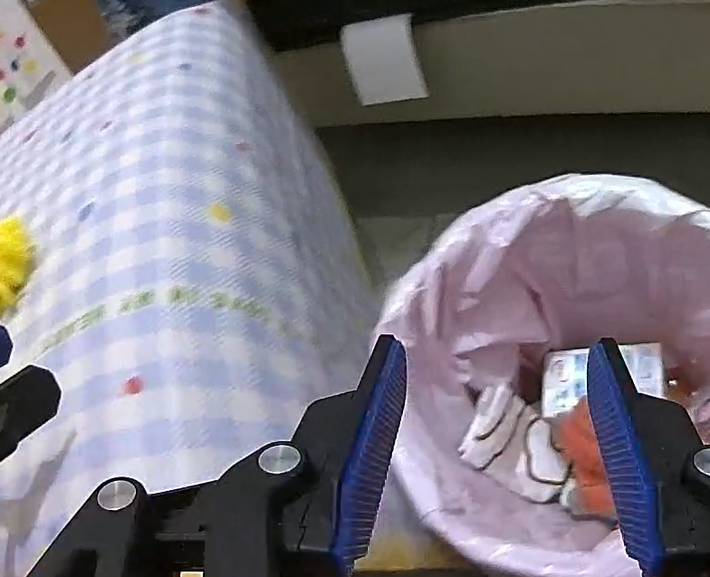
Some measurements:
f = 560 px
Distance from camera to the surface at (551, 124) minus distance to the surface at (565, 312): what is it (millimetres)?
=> 313 millimeters
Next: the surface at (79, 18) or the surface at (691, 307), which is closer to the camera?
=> the surface at (691, 307)
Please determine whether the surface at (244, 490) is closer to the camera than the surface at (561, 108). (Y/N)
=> Y
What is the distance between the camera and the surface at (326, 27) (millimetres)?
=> 582 millimeters
